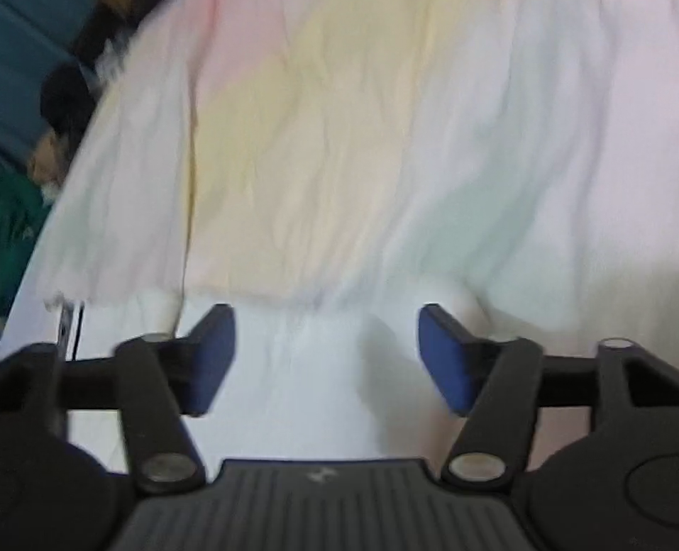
Next: the pastel sheet at column 565, row 120 or the point at column 260, row 13, which is closer to the camera?
1. the pastel sheet at column 565, row 120
2. the point at column 260, row 13
Answer: 1.
Work out whether the point at column 390, row 190 or the point at column 147, row 113 is the more distant one.
1. the point at column 147, row 113
2. the point at column 390, row 190
Answer: 1.
I want to know how far the point at column 545, row 304 is from the camera.
1. 99.9 centimeters
2. 217.9 centimeters
3. 21.0 centimeters
4. 45.8 centimeters
Answer: 3.
How far does the camera sit from the point at column 70, row 122?
1. 126.1 centimeters
2. 367.8 centimeters
3. 73.8 centimeters
4. 215.3 centimeters
Answer: 1.
Find which of the point at column 57, row 75 and the point at column 174, row 118 lies farther from the camera.
1. the point at column 57, row 75
2. the point at column 174, row 118
Answer: 1.
The pastel sheet at column 565, row 120 is how far from the point at column 70, row 122?
1. 137.3 centimeters
2. 45.4 centimeters
3. 26.1 centimeters
4. 78.9 centimeters
Answer: 1.
Could you work out the distance between the point at column 174, row 118 and the point at column 545, row 304?
1. 44.5 centimeters
2. 21.5 centimeters
Answer: 1.
Estimate the real-world distance between the point at column 260, row 13 and the point at column 390, row 190.
1. 124.4 centimeters
2. 62.3 centimeters
3. 31.2 centimeters
Answer: 3.
